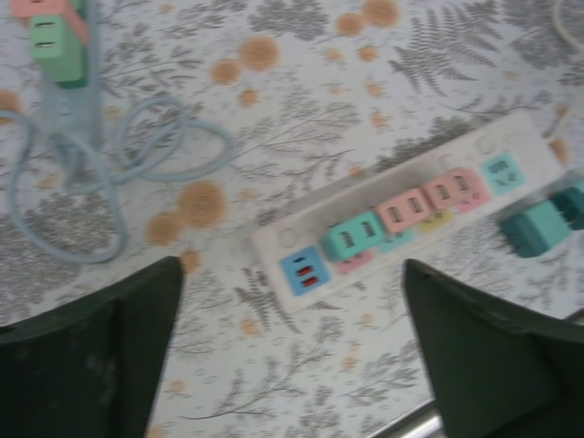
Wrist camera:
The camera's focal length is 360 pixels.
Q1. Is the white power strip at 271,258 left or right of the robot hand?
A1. Left, that's it.

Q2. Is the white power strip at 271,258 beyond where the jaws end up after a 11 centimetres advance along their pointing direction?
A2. Nope

